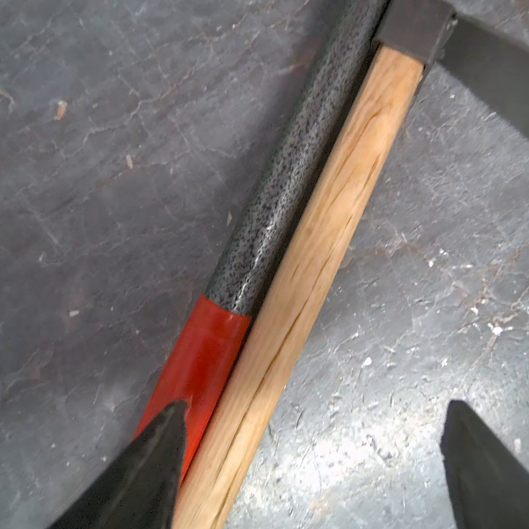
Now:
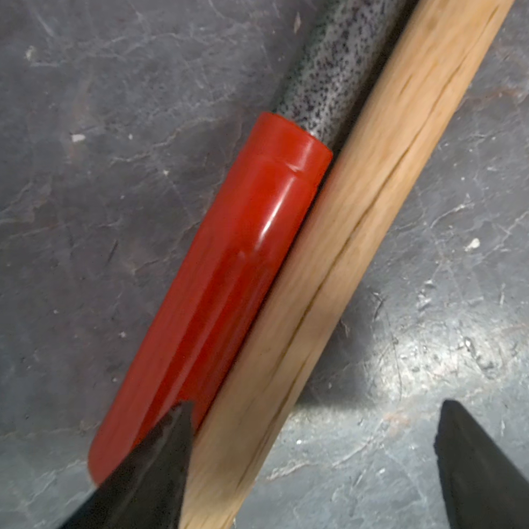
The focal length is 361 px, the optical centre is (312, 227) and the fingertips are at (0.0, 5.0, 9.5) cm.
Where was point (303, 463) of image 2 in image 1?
out of view
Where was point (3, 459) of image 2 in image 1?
out of view
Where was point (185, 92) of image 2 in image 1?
[150, 273]
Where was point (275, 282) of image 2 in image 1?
[212, 416]
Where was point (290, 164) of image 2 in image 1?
[219, 334]
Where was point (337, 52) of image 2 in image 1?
[246, 258]
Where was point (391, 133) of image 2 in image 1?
[287, 304]
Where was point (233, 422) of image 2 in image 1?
[185, 525]
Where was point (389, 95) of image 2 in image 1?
[285, 278]
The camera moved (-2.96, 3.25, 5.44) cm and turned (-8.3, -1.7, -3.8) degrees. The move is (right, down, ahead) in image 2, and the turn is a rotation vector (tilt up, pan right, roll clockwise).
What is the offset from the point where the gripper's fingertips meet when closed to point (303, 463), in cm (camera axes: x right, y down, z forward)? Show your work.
Match in image 1: out of view, so can't triangulate
Estimated depth: about 13.0 cm
Right of the camera: about -0.3 cm
Down from the camera: about 8.0 cm
From the fingertips = (right, down, depth) - fingertips = (-0.3, 8.0, 13.0) - (0.0, 5.0, 9.5) = (-0.3, 3.0, 3.5) cm
Between the fingers? no
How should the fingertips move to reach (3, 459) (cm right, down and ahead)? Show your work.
Match in image 1: out of view, so can't triangulate
Estimated depth: about 11.9 cm
Right of the camera: about -10.2 cm
Down from the camera: about 7.2 cm
From the fingertips = (right, down, depth) - fingertips = (-10.2, 7.2, 11.9) - (0.0, 5.0, 9.5) = (-10.2, 2.2, 2.4) cm
Between the fingers? no
